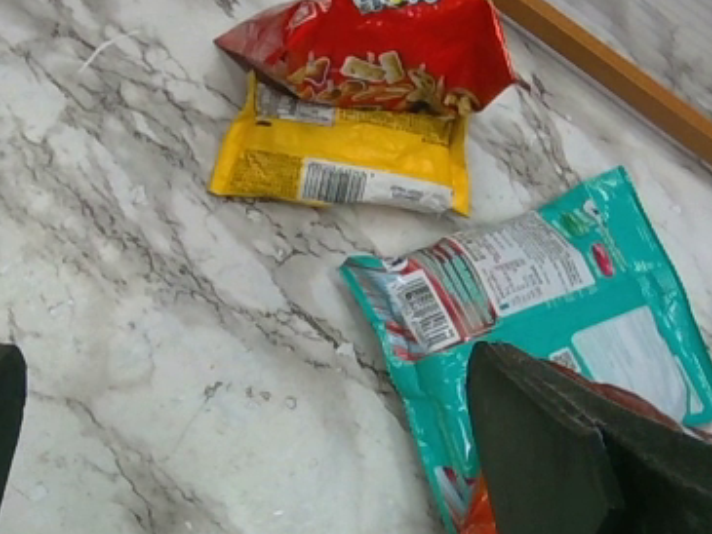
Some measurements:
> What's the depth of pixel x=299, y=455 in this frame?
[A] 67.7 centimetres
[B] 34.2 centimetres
B
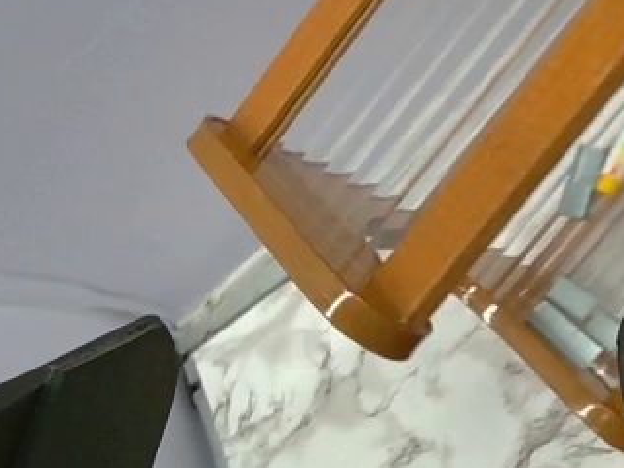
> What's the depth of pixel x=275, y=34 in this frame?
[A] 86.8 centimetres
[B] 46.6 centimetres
B
